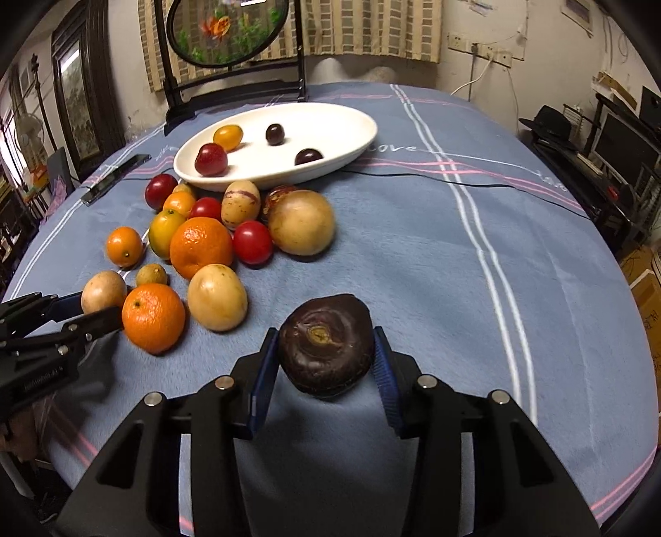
Does the camera see the dark purple wrinkled fruit at (x=326, y=343) at a greater distance than pixel (x=494, y=203)? Reply YES or NO. NO
Compared to pixel (x=359, y=173), how much farther from the lens is pixel (x=510, y=95)? Tell me briefly. The gap is 20.5 inches.
Need depth of pixel (x=443, y=335) from the camera. Tell me briefly. Maybe 5.2 inches.
If I drew a straight line from the dark purple wrinkled fruit at (x=326, y=343) to pixel (x=335, y=387), how long would it be? Tell me briefly. That's roughly 0.8 inches.
